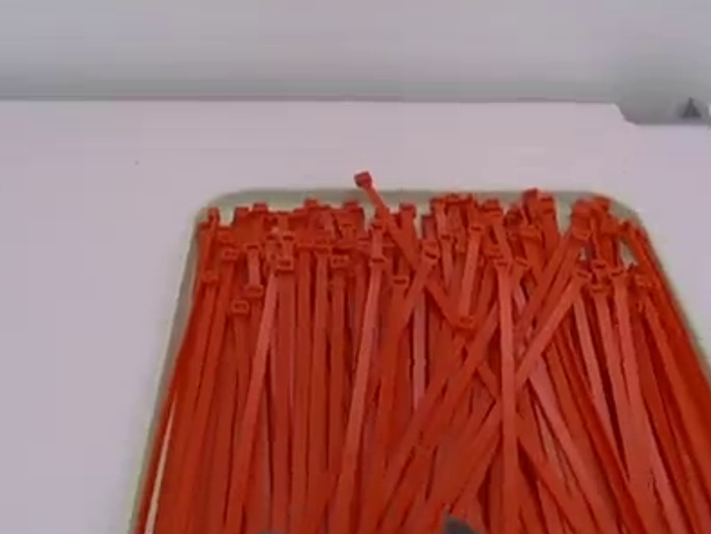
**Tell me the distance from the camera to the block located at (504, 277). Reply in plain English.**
I don't see any block in this image.

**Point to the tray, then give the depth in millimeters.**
(204, 217), 415 mm

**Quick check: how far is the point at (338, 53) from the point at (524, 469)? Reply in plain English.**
Roughly 362 mm in a straight line.

